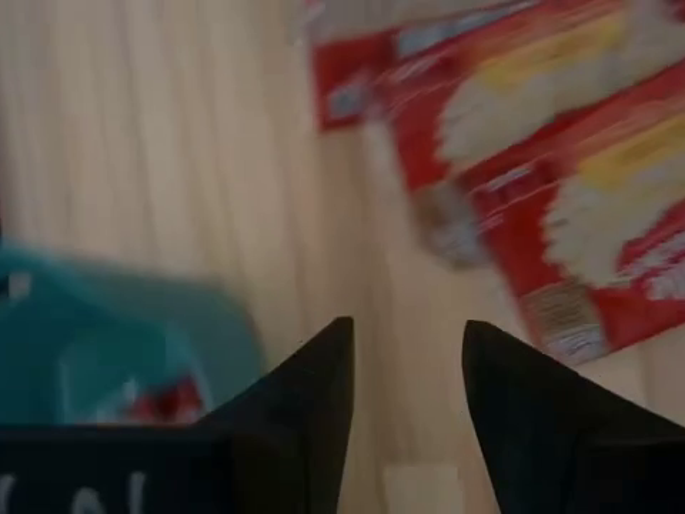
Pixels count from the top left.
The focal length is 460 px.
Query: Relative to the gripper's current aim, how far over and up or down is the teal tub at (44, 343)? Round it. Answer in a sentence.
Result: The alignment correction needed for the teal tub at (44, 343) in the gripper's frame is 21 centimetres left and 9 centimetres down.
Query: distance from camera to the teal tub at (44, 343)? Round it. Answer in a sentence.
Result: The depth of the teal tub at (44, 343) is 28 centimetres.
